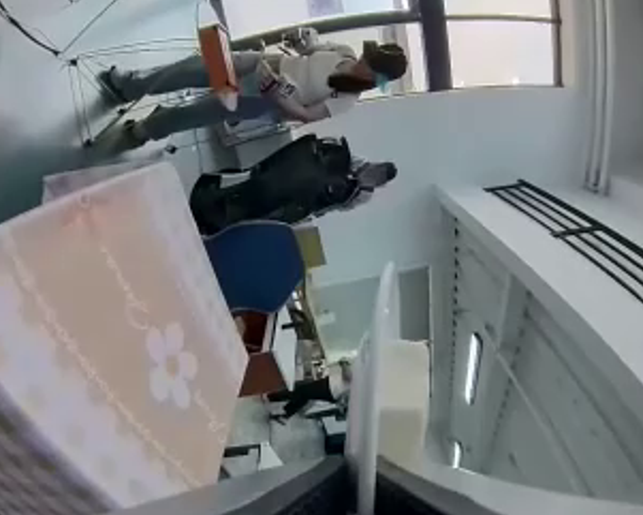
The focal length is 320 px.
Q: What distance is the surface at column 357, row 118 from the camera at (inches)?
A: Somewhere near 145 in.
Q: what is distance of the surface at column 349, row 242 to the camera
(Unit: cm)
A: I'd estimate 431 cm.
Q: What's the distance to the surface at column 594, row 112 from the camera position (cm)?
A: 324 cm or so.
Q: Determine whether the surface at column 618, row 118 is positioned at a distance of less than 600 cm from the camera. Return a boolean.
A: true
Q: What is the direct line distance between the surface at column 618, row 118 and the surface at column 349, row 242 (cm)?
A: It comes to 410 cm.
